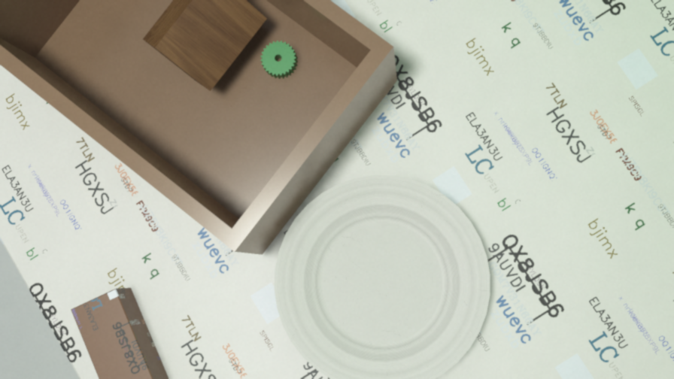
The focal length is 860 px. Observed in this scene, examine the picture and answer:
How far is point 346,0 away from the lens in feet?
2.594

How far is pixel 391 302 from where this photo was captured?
0.757 m

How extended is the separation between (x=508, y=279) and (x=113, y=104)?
39.6cm

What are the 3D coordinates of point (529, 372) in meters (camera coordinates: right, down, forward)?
(0.168, 0.159, 0.744)

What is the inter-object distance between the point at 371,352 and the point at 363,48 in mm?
265

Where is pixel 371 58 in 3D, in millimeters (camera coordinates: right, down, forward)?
(26, -101, 661)

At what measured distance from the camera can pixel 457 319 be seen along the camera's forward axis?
0.742 meters

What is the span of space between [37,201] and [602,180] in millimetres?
517

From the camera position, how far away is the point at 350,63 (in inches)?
30.78

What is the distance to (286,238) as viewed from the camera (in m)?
0.758

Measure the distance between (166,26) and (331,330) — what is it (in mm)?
300

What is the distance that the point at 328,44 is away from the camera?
0.777m

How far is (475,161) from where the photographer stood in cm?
76.6

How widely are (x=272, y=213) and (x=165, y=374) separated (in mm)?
197

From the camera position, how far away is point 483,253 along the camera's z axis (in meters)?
0.741

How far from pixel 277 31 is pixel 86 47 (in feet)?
0.596

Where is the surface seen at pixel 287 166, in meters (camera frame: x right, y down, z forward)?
(-0.038, -0.018, 0.659)

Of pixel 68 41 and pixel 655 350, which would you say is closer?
pixel 655 350

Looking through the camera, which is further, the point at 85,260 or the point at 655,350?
the point at 85,260

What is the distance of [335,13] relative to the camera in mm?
667
